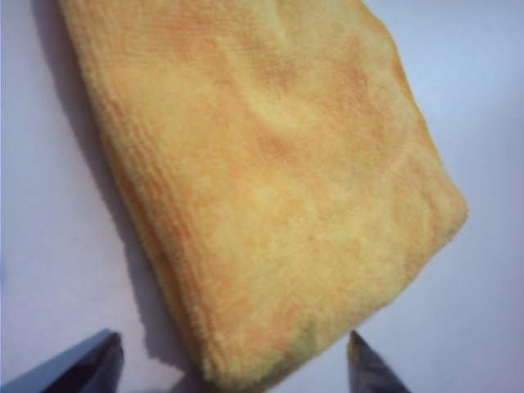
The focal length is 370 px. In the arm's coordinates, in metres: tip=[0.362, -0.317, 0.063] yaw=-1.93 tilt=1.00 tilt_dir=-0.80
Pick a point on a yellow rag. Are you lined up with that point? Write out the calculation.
Yellow rag: pixel (288, 191)
Spot straight below the gripper: (232, 346)
Offset right in the image ≈ 0.021 m
Offset up in the image ≈ 0.050 m
Image right, in the arm's axes = (cos(yaw), sin(yaw)) = (cos(-1.93), sin(-1.93)) = (-0.352, -0.936)
Image up, in the arm's axes = (-sin(yaw), cos(yaw)) = (0.936, -0.352)
Move = offset right · image right + offset up · image up = 0.021 · (-0.352, -0.936) + 0.050 · (0.936, -0.352) = (0.039, -0.037) m
Target = tip + move = (0.362, -0.317) + (0.039, -0.037) = (0.401, -0.354) m
Distance to move = √(0.039² + (-0.037)²) = 0.054 m
Lined up (within 0.02 m)? 0.054 ≥ 0.02, so no
